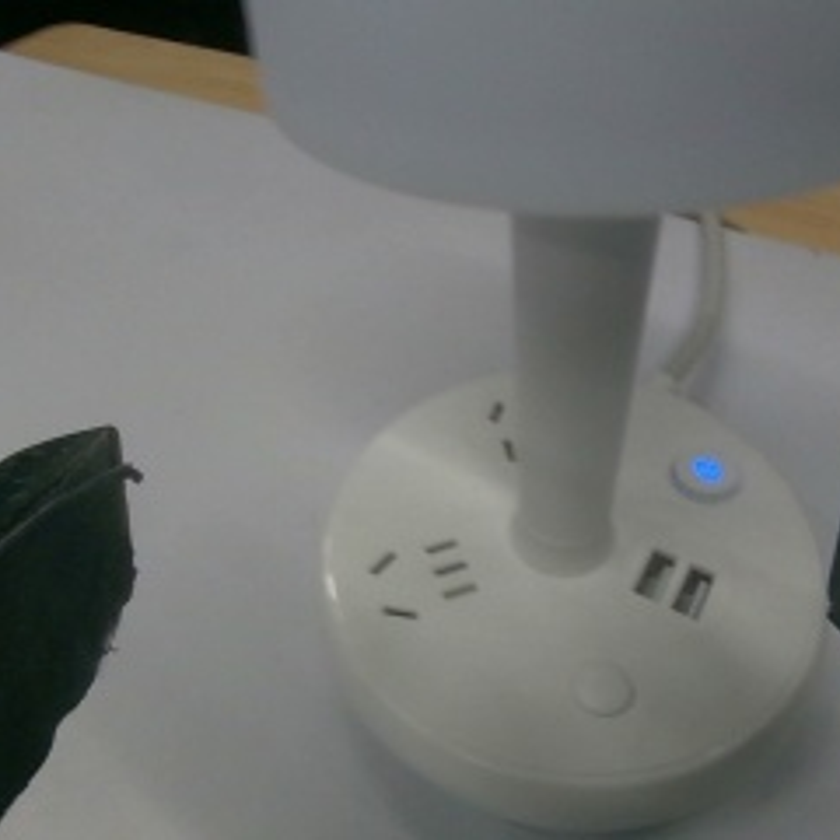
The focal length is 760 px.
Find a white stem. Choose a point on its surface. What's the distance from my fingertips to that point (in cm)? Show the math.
Where the fingertips would meet: at (461, 463), depth ≈ 11.2 cm
White stem: at (586, 257), depth ≈ 11.5 cm
Forward = object depth − fingertip depth = 11.5 − 11.2 = 0.3 cm
Right of the fingertips ≈ 1.9 cm
Down from the fingertips ≈ -3.1 cm
Total distance = √(forward² + right² + down²) = √(0.3² + 1.9² + (-3.1)²) = 3.6 cm
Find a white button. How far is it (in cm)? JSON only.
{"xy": [705, 474], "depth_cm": 18.7}
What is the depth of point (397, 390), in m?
0.26
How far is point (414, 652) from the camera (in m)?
0.16
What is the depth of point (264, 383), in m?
0.27
